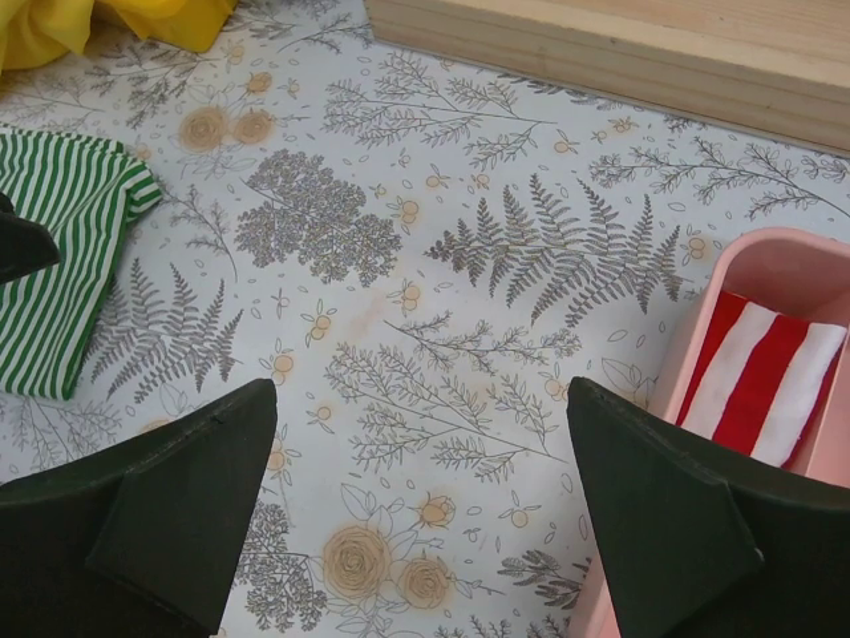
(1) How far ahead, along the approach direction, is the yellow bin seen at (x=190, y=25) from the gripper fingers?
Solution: Approximately 335 mm.
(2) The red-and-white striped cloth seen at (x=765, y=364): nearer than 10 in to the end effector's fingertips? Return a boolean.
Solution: True
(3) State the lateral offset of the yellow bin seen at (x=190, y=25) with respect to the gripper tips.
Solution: Best guess: 175 mm left.
